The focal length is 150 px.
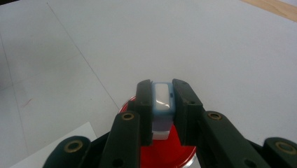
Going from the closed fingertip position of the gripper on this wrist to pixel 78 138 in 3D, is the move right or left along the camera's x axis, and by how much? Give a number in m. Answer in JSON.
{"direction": "left", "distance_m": 0.036}

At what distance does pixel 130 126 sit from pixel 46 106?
0.154m

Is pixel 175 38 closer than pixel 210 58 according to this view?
No

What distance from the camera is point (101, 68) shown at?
0.201 metres

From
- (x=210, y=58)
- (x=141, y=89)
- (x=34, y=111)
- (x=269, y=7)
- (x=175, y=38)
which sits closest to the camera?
(x=141, y=89)

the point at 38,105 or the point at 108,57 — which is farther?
the point at 108,57

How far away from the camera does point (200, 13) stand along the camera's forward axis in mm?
266

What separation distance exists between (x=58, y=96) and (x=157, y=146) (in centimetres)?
12.9

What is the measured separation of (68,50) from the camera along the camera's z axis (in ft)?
0.738

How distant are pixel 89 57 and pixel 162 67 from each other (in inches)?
4.11

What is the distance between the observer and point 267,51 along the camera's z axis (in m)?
0.204

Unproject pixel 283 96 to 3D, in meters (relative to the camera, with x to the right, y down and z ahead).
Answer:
(0.146, 0.014, 0.164)

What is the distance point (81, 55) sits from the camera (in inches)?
8.54

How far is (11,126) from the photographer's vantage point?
159 millimetres

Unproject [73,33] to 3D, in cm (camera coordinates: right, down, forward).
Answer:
(-12.2, -8.2, 24.9)

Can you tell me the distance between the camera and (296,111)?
0.153 m

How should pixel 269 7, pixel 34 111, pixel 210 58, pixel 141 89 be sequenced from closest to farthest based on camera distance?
pixel 141 89, pixel 34 111, pixel 210 58, pixel 269 7

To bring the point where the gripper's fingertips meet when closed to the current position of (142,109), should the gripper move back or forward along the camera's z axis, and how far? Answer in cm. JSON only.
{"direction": "back", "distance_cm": 3.9}

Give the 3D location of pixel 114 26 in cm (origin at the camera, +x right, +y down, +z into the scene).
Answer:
(-5.6, -9.5, 25.4)

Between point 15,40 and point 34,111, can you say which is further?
point 15,40

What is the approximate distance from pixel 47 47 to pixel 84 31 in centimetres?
6.1

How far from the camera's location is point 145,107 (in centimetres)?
7.3

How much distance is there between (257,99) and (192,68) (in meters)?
0.078

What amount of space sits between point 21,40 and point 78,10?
111 millimetres

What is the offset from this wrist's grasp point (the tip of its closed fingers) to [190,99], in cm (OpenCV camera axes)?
(1.2, 0.1, -3.6)

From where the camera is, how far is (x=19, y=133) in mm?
154

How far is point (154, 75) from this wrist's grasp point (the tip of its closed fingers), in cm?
7.8
